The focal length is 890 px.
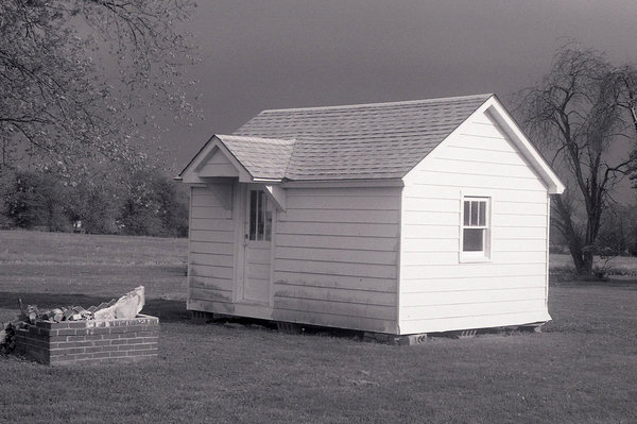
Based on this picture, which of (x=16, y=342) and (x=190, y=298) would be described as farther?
(x=190, y=298)

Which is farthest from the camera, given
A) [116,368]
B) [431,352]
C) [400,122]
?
[400,122]

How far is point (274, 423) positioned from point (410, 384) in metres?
2.92

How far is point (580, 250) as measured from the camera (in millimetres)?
43404

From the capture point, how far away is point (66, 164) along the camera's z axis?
51.2 ft

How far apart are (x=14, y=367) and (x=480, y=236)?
937cm

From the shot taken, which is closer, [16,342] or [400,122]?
[16,342]

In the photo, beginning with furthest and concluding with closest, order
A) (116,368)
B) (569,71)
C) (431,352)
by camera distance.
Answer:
(569,71) > (431,352) > (116,368)

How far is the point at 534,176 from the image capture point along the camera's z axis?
60.5 ft

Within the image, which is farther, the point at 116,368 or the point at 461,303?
the point at 461,303

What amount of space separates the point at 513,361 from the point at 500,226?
14.2 feet

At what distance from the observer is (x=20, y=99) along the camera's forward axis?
15.9 m

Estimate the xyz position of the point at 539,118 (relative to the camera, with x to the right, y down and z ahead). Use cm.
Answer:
(1084, -457, 4330)

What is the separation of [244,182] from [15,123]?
4273 mm

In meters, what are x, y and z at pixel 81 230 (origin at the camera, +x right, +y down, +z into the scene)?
(-13.82, 1.05, 51.97)

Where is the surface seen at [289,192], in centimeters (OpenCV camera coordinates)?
(-56, -37, 1719)

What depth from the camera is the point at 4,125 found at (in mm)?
16068

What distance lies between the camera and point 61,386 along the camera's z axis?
10511 millimetres

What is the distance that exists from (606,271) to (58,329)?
34.9 meters

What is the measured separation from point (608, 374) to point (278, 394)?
17.0 feet

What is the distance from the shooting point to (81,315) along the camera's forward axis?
12.4m

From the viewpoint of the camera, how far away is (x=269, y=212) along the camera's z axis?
17.8 m

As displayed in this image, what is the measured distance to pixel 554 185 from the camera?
61.5ft
